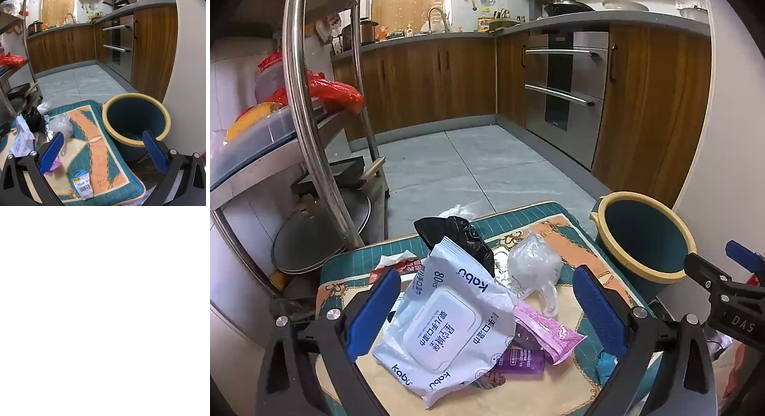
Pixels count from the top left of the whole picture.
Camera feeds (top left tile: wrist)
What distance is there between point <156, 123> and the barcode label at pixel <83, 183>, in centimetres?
~37.2 cm
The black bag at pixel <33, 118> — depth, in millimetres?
~259 mm
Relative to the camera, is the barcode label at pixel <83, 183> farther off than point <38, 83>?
No
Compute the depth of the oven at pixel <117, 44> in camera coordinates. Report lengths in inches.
~32.3 in
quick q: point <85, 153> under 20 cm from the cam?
No
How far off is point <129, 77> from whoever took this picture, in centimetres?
~81.3 cm
